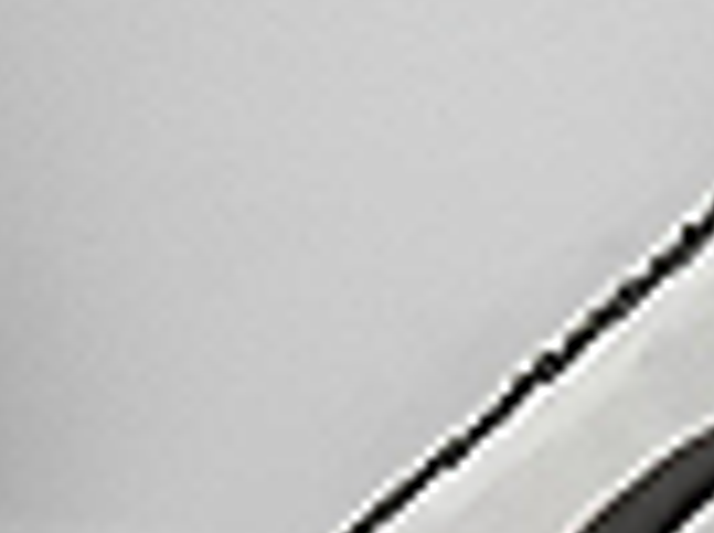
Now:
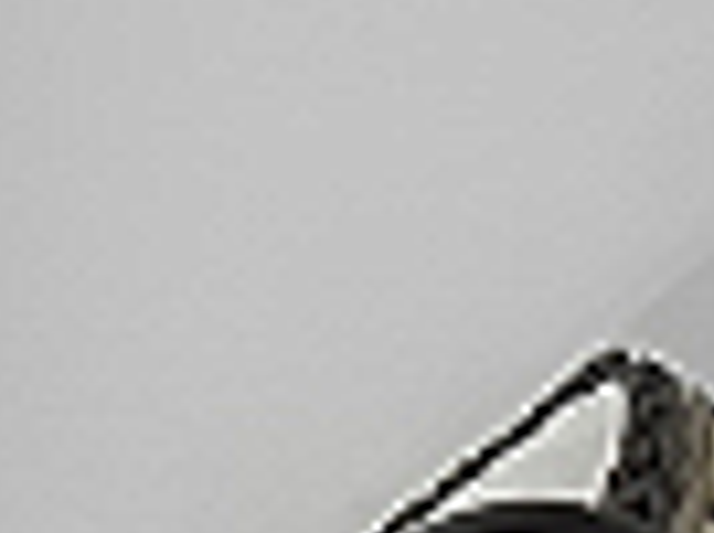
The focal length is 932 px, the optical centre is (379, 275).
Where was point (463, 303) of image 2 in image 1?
[710, 23]
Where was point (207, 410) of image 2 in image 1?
[452, 171]
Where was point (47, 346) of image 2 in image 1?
[298, 131]
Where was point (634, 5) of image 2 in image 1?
out of view
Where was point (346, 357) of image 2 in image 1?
[591, 96]
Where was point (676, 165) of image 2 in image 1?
out of view
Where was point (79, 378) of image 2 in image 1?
[329, 158]
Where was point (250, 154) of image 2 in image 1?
out of view
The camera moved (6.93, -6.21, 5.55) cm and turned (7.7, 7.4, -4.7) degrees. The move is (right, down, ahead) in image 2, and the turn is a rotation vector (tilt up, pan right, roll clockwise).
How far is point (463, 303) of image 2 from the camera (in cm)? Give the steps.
Match in image 1: (710, 23)
Lens distortion: small
With the camera's turn undone = (710, 23) rotated by (-7.7, -7.4, 4.7) degrees = (587, 181)
Shift in x = 587 - 463 = 124 px
Pixels from centre = 587 - 379 = 208 px
Depth = (focal length * move right - pixels from centre * move ahead) / shift = (932 * 6.93 - 208 * 5.55) / 124 = (6458.76 - 1154.4) / 124 = 5304.36 / 124 = 42.8 cm
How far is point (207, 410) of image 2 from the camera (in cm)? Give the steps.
Match in image 1: (452, 171)
Lens distortion: small
With the camera's turn undone = (452, 171) rotated by (-7.7, -7.4, 4.7) degrees = (334, 298)
Shift in x = 334 - 207 = 127 px
Pixels from centre = 334 - 379 = -45 px
Depth = (focal length * move right - pixels from centre * move ahead) / shift = (932 * 6.93 - (-45) * 5.55) / 127 = (6458.76 - (-249.75)) / 127 = 6708.51 / 127 = 52.8 cm
